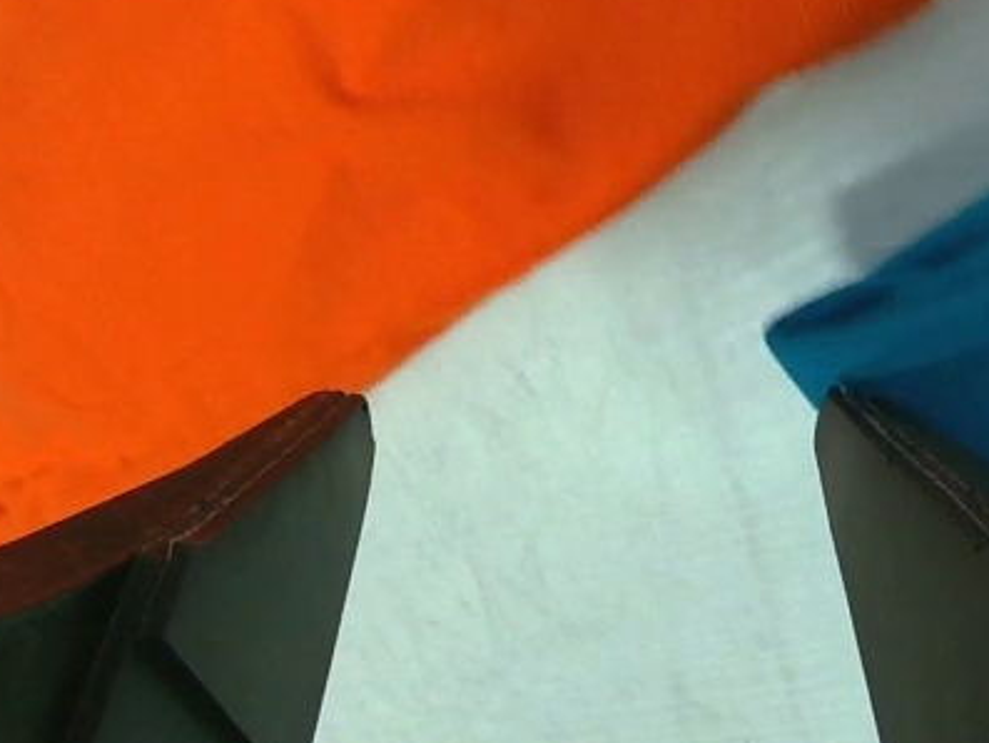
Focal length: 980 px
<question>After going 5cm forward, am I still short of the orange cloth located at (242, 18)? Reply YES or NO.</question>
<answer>YES</answer>
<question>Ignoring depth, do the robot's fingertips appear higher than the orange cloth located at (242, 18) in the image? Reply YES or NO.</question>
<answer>NO</answer>
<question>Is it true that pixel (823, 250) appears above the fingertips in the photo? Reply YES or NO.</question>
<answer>YES</answer>
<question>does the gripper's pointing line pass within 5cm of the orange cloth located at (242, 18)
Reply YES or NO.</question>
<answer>NO</answer>
